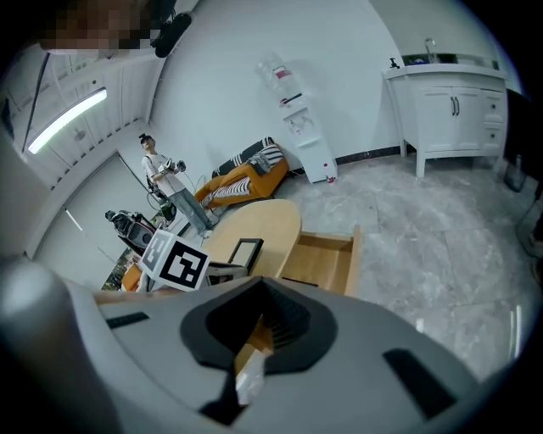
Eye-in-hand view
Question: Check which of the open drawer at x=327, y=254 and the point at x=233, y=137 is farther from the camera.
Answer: The point at x=233, y=137, by depth.

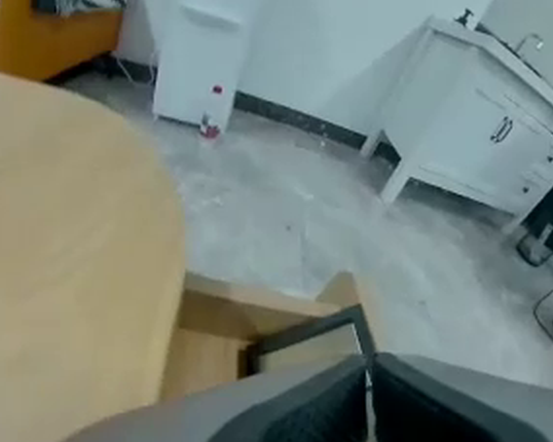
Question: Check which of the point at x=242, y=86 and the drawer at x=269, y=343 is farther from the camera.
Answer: The point at x=242, y=86, by depth.

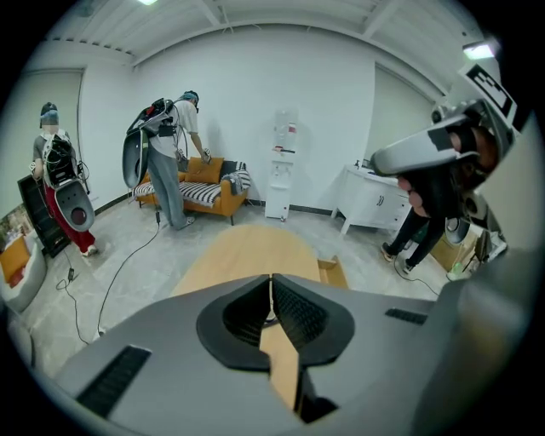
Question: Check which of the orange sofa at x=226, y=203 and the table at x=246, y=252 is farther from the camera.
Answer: The orange sofa, by depth.

